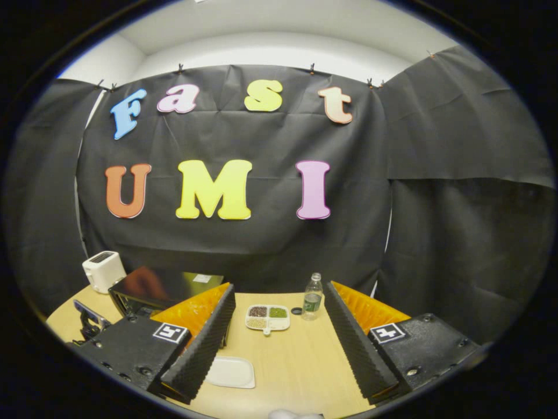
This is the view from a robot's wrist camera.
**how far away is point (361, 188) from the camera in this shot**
34.6 inches

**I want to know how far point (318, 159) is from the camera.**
33.0 inches

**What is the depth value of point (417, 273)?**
25.0 inches

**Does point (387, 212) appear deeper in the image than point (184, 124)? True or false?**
true

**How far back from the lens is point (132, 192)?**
27.0 inches

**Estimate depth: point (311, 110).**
31.9 inches

